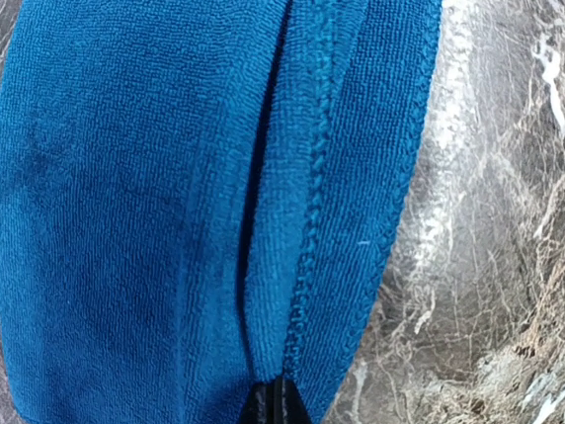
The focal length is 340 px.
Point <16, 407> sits 10 cm from the camera.
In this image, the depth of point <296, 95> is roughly 8 cm.
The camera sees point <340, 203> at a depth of 9 cm.
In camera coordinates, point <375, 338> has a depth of 10 cm.
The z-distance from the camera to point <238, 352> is 9 cm.
